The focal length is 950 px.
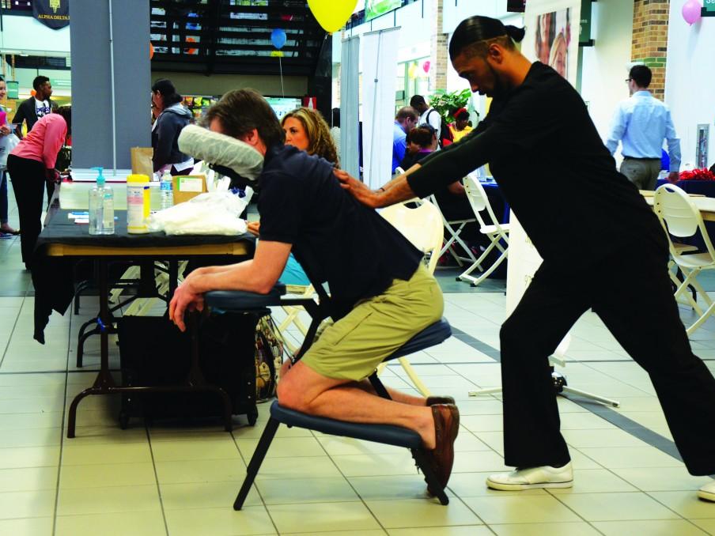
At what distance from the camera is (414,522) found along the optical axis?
9.30 feet

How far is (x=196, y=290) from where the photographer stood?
2.84m

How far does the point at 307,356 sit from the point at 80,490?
0.91 meters

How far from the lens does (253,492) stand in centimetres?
309

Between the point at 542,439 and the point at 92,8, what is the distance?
5.15 meters

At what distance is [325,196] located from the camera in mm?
2751

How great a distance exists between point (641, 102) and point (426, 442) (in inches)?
244

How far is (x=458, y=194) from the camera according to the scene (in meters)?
8.61

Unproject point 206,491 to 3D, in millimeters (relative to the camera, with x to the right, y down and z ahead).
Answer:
(-490, 727, 3089)

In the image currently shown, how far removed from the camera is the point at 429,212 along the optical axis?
4.11m

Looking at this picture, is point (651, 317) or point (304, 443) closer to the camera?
point (651, 317)

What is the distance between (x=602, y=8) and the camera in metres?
13.8

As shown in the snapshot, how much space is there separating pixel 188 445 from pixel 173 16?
13079 mm

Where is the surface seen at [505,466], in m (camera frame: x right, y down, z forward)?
(0.53, 0.72, 3.42)

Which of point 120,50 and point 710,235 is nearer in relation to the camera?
point 120,50

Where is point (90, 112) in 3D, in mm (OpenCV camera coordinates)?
(-1958, -1140, 6969)

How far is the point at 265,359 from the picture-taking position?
423cm

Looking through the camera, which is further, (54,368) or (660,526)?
(54,368)

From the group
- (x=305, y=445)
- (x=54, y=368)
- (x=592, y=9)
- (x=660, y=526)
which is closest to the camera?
(x=660, y=526)

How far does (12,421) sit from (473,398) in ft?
6.60

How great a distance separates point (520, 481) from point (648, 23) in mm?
10595

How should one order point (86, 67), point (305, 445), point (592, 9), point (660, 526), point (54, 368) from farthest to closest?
point (592, 9), point (86, 67), point (54, 368), point (305, 445), point (660, 526)

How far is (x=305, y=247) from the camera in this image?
282 cm
